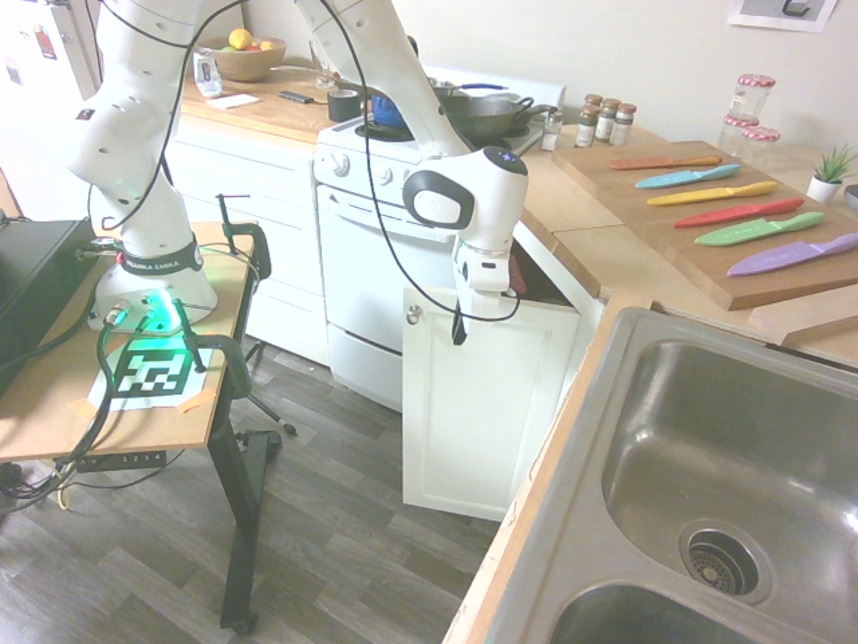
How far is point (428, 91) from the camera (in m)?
0.78
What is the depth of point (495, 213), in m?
0.75
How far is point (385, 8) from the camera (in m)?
0.64
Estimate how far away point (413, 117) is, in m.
0.80
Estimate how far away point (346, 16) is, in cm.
62.7
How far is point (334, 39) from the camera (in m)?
0.65
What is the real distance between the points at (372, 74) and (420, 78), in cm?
10.2
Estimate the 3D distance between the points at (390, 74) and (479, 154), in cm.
15.8
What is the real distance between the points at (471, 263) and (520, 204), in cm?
11.0
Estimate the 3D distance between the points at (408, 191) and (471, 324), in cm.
21.7
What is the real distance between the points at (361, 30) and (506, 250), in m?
0.35
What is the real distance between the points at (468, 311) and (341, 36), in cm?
40.0
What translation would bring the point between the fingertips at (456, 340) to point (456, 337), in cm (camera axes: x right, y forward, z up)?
-0.1, -2.0, 0.5
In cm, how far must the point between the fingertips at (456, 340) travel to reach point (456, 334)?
2.8
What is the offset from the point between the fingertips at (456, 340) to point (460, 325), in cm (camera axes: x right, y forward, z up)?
0.5, -4.5, 2.7
